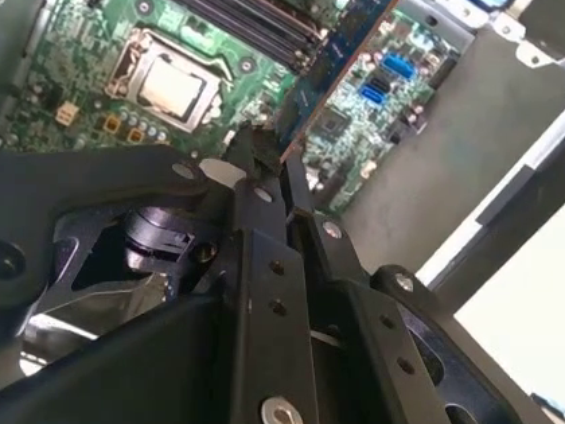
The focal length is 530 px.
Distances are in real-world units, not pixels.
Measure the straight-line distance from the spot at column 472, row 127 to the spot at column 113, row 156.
~0.260 metres
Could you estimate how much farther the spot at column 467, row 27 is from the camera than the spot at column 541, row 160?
~0.128 metres
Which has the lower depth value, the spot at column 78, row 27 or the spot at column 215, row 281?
the spot at column 215, row 281
